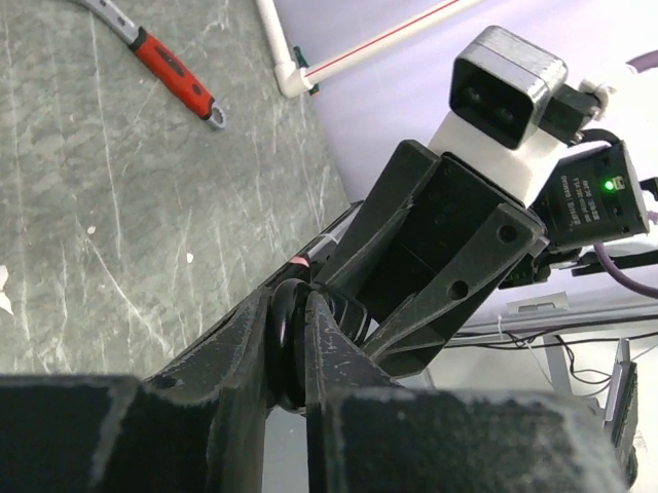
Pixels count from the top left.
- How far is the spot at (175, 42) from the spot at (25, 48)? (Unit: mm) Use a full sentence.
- distance from the spot at (175, 42) to the spot at (25, 48) is roughly 186 millimetres
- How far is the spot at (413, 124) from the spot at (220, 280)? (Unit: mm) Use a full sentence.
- distance from the spot at (413, 124) to the spot at (220, 280) is roughly 478 millimetres
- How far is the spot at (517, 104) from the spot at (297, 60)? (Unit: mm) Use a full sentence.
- distance from the spot at (517, 104) to the spot at (297, 60) is roughly 651 millimetres
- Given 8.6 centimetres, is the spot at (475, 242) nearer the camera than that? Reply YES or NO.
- NO
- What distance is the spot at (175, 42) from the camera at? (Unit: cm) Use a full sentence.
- The spot at (175, 42) has a depth from the camera of 49.1 centimetres.
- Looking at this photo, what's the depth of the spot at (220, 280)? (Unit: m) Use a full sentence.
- The spot at (220, 280) lies at roughly 0.472 metres from the camera.
